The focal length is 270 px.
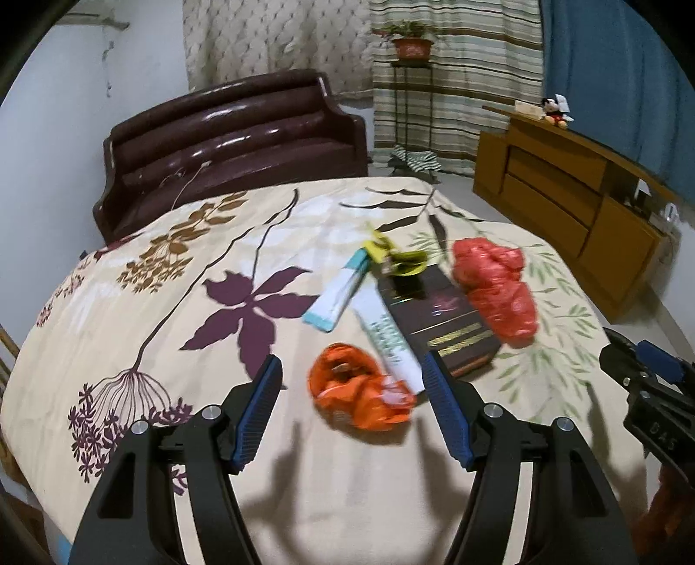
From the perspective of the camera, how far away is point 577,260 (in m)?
0.965

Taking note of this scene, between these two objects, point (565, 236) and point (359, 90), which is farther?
point (359, 90)

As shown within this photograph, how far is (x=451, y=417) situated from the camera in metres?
0.077

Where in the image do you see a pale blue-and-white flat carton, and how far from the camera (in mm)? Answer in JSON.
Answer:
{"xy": [340, 289], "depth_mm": 212}

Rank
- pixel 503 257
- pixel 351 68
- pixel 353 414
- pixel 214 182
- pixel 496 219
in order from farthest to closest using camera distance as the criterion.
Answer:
1. pixel 351 68
2. pixel 496 219
3. pixel 214 182
4. pixel 503 257
5. pixel 353 414

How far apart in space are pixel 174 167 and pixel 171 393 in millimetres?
1943

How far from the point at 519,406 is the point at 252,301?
220mm

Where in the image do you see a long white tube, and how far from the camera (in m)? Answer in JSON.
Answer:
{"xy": [388, 343], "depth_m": 0.169}

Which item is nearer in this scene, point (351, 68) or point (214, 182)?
point (214, 182)

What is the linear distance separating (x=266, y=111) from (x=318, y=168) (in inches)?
29.30

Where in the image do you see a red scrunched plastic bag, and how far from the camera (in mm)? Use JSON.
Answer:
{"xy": [495, 285], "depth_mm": 177}

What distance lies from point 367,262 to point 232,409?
0.178 metres

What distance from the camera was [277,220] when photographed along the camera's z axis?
33.8cm

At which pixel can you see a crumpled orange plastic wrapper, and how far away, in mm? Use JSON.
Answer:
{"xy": [358, 398], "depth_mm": 127}

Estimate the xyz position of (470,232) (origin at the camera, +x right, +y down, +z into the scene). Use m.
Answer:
(0.139, -0.069, 0.285)

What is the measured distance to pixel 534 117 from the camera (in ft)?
3.281

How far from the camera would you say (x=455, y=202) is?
161.7cm

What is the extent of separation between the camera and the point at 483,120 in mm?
1570

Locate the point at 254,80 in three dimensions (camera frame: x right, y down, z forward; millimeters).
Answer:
(-743, -1625, 1463)

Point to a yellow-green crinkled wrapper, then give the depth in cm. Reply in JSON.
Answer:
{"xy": [393, 257], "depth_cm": 18.3}

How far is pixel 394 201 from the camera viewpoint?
0.370 m

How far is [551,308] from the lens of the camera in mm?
188

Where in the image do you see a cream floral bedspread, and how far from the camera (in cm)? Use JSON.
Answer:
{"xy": [195, 296], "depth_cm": 22.6}
